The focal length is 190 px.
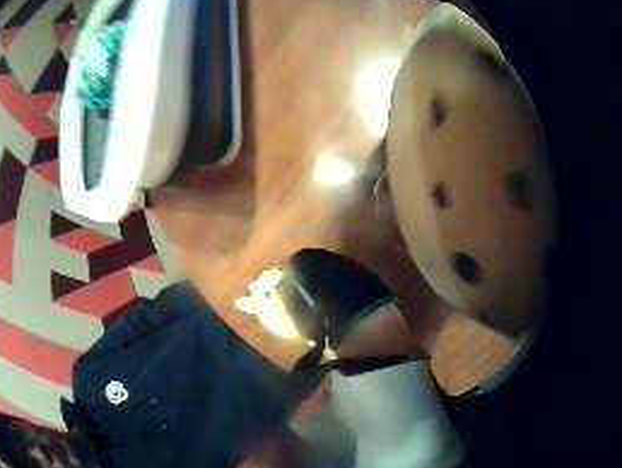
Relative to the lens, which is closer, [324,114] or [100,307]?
[324,114]

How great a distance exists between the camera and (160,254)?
1.221m

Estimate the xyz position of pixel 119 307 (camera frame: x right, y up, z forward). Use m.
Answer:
(-1.121, -0.503, 0.693)

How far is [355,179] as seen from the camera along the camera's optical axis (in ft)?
0.442

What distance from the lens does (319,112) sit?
0.125 meters

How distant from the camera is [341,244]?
15.1 centimetres

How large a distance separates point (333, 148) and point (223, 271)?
0.170 metres

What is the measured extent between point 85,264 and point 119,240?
0.380 meters

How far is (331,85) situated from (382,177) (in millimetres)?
74

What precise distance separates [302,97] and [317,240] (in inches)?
4.37

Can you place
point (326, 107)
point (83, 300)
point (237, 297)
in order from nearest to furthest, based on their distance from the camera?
point (326, 107) → point (237, 297) → point (83, 300)

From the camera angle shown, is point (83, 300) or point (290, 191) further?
point (83, 300)

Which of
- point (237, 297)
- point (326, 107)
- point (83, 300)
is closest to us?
point (326, 107)

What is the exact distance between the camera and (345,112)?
0.122 m

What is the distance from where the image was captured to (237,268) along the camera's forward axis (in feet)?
0.619

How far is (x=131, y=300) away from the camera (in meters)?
0.790

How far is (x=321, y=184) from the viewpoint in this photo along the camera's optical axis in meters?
0.142

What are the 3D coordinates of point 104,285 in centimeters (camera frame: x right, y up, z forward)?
(-127.2, -38.0, 68.2)

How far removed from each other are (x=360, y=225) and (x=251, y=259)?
0.345 feet

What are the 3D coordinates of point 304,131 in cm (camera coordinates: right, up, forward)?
(0.0, 7.6, 13.2)

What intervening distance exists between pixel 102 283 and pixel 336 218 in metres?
1.461

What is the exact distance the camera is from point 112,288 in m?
0.717

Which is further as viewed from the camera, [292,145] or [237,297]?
[237,297]
